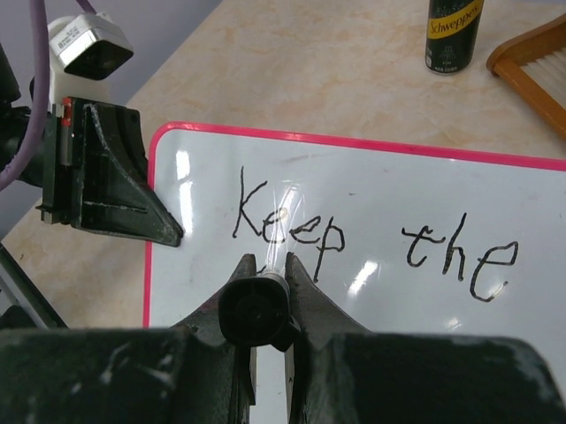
Camera-to-spot at 495,334 range, in centimeters? Answer: 19.8
Need depth of the spot at 343,160 from the camera. Measure in centimeters. Answer: 21.9
For the spot at 475,31 and the spot at 152,366, which is farther from the camera? Answer: spot at 475,31
